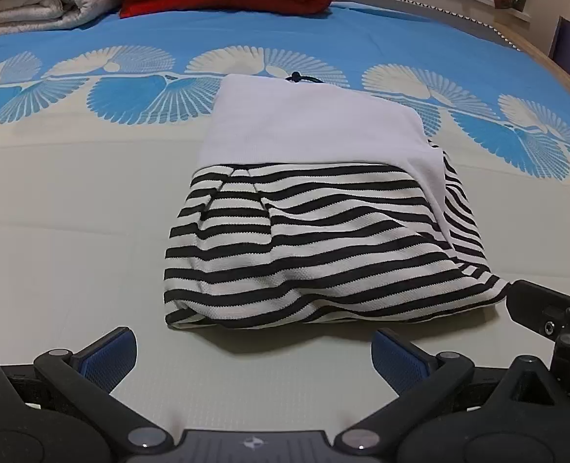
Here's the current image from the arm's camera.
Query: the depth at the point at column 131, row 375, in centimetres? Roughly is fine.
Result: 23cm
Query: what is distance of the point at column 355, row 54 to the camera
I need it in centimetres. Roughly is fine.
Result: 68cm
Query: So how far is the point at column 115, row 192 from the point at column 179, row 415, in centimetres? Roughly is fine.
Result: 24cm
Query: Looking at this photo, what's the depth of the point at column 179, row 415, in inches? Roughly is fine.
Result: 8in
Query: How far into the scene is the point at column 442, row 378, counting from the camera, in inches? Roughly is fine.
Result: 3in
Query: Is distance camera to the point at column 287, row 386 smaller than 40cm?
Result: yes
